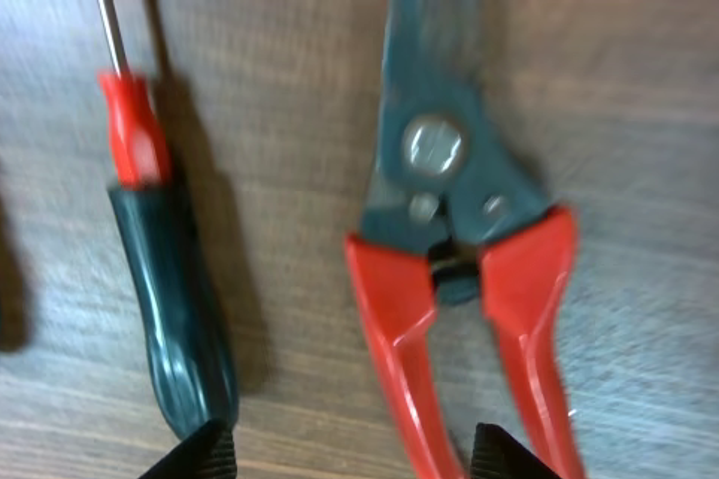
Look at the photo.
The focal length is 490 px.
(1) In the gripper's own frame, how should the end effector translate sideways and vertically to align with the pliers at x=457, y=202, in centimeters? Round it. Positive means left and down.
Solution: [-2, -4]
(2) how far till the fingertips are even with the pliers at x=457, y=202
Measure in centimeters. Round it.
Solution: 3
